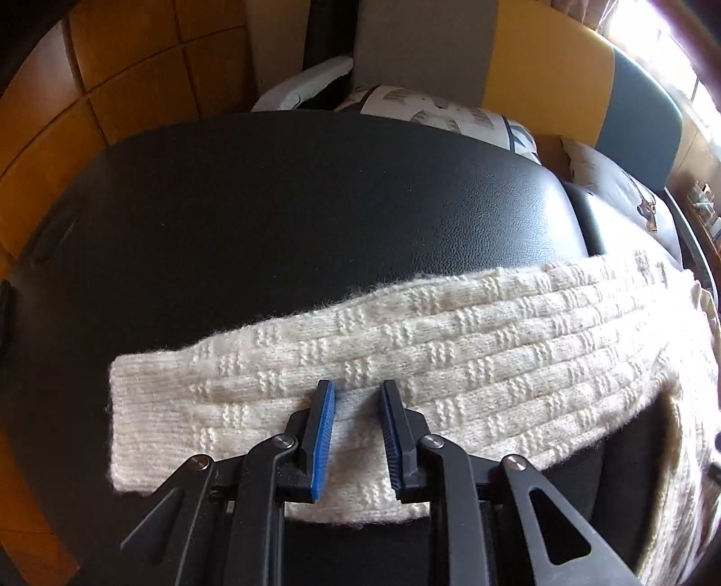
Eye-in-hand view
point (451, 117) depth - 0.48 m
camera-to-point (428, 210) distance - 0.22 m
Distance (point (428, 210), point (469, 221)) - 0.04 m
point (440, 443) depth value - 0.08 m
depth reading for point (212, 195) - 0.24 m
